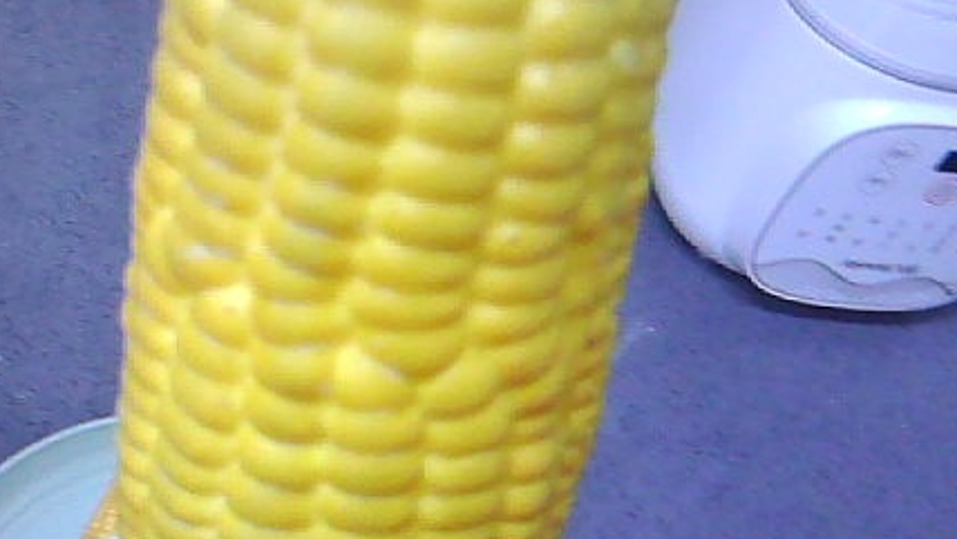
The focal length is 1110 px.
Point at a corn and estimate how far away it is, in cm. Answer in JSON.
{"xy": [390, 177], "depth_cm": 8.0}
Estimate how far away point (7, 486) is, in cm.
45.5
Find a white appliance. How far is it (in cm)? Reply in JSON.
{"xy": [853, 103], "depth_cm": 49.8}
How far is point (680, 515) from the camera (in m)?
0.524
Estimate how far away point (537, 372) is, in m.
0.090
